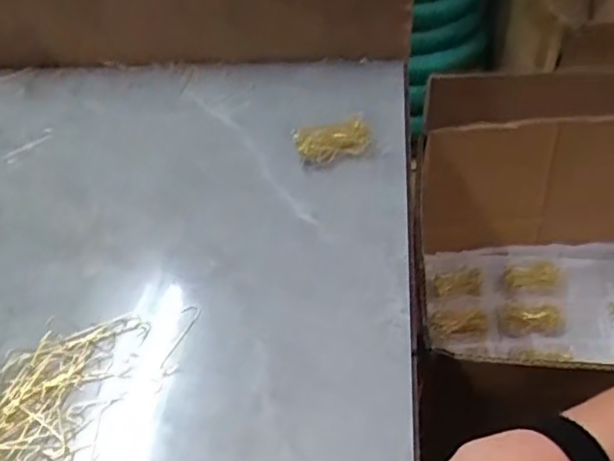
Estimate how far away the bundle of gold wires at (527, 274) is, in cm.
83.7
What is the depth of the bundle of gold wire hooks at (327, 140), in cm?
59.7
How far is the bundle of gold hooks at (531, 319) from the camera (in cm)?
79.7
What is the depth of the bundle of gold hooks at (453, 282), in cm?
84.3
